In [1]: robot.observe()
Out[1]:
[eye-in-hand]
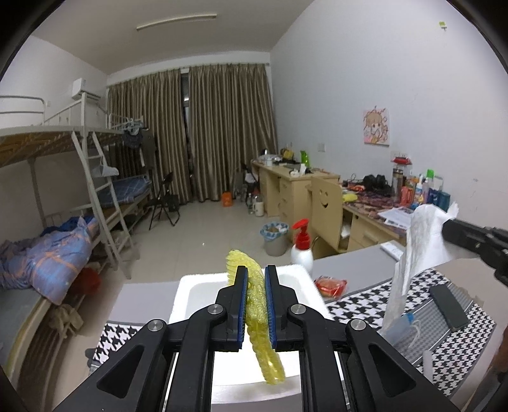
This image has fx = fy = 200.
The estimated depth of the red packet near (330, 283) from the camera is 0.4m.
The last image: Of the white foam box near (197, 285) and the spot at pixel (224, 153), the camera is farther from the spot at pixel (224, 153).
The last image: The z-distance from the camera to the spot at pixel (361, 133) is 1.4m.
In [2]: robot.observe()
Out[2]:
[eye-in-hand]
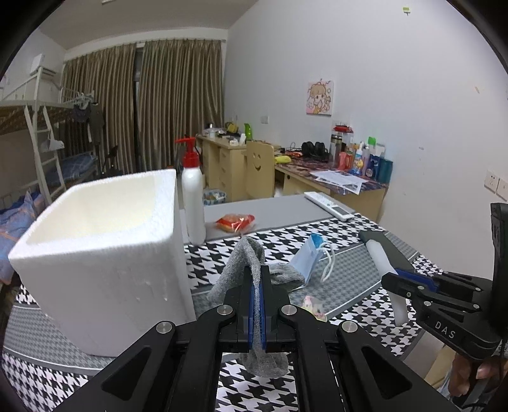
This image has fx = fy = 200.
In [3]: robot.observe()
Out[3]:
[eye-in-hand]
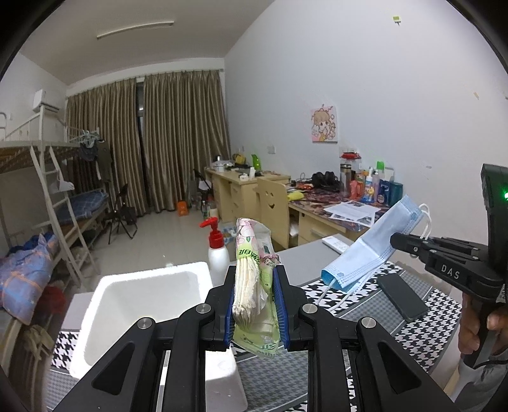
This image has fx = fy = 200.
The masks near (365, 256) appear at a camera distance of 0.2m.
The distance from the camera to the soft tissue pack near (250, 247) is 0.1m.
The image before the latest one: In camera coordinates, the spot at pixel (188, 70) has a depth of 2.7m.
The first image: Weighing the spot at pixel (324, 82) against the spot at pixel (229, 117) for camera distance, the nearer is the spot at pixel (324, 82).
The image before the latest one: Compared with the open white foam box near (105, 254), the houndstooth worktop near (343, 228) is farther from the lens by 0.4m.
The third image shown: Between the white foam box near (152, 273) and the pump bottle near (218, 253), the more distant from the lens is the pump bottle.
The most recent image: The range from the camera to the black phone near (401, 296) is 0.3m.
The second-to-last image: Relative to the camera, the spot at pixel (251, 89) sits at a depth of 2.3m.
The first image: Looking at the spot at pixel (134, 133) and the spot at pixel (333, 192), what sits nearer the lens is the spot at pixel (333, 192).
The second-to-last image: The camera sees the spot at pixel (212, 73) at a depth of 2.9m.
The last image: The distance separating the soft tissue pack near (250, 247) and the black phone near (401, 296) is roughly 0.4m.
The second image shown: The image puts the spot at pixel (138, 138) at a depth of 2.9m.
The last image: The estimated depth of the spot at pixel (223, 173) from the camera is 2.5m.
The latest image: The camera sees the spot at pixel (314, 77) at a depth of 1.3m.
